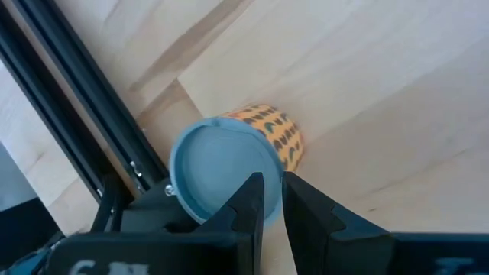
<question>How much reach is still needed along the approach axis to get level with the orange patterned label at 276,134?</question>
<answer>0.030 meters</answer>
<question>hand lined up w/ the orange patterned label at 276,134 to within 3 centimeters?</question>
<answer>Yes</answer>
